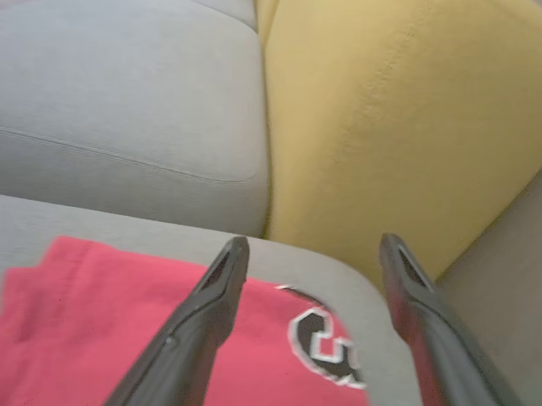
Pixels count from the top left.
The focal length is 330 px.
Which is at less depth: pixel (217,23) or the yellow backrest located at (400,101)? That's the yellow backrest located at (400,101).
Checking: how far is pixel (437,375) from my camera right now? Depth: 5.8 centimeters.
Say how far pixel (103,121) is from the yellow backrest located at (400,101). I get 37.8 centimeters.
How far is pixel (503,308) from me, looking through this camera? Close to 39.3 centimeters.
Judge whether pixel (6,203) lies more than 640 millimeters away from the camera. no
